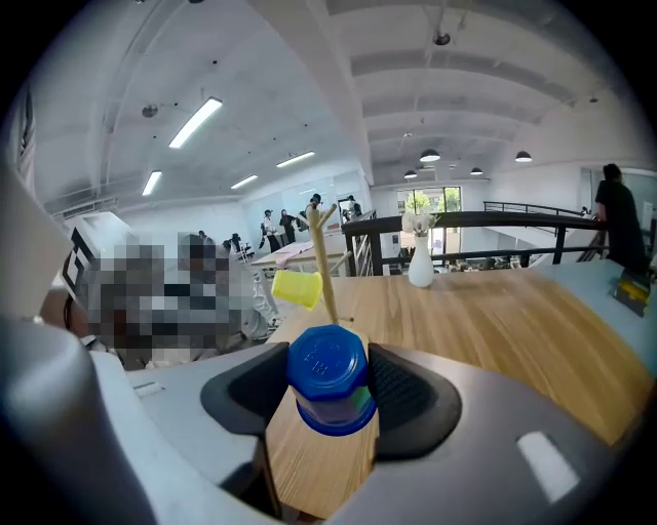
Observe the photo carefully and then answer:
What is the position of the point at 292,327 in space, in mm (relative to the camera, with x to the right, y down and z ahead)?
(-119, 209, 498)

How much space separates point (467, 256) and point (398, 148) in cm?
611.3

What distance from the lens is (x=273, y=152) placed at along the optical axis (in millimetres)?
4326

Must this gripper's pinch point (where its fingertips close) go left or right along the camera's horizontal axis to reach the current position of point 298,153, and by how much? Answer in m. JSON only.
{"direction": "left", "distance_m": 0.993}

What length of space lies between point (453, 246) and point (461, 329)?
26.921 feet

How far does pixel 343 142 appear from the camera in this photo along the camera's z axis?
4.116 m

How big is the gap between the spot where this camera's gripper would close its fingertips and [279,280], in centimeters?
16.0

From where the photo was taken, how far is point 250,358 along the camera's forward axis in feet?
0.211

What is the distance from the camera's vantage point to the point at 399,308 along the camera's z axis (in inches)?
19.07

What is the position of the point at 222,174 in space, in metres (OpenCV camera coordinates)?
(-3.969, -3.456, 4.705)

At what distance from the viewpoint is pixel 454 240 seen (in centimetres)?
607.5

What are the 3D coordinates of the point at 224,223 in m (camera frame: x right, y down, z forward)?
(-4.043, -1.691, 5.330)

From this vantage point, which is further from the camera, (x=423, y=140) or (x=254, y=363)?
(x=423, y=140)

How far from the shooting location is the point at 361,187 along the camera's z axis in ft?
15.876

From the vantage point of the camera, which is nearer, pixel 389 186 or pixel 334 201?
pixel 334 201

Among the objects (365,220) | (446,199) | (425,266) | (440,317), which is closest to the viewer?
(440,317)

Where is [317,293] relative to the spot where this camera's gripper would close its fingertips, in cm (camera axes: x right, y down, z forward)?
(-0.9, -0.5, 15.7)

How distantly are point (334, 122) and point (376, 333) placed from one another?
503.0cm

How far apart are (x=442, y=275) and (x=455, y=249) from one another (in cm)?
798.6

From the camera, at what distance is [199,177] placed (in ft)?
13.665

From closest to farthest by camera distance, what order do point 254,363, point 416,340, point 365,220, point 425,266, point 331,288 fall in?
point 254,363, point 331,288, point 416,340, point 425,266, point 365,220

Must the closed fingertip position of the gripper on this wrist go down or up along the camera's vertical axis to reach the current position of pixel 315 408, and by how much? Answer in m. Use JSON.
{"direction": "down", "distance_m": 0.028}

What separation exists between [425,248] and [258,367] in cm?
62.8

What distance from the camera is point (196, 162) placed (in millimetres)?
3307

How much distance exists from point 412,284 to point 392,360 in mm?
634

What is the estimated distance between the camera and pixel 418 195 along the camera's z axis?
570.0cm

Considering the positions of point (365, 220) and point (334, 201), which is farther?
point (334, 201)
